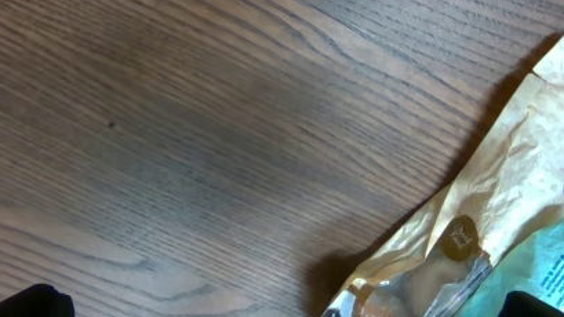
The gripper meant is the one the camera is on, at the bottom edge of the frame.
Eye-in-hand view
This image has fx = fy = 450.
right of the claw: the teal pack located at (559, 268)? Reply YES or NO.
YES.
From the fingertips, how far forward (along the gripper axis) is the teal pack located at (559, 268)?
3.4 inches.
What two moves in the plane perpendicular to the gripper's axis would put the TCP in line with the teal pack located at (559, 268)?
Right: 4.9 inches; down: 2.4 inches.
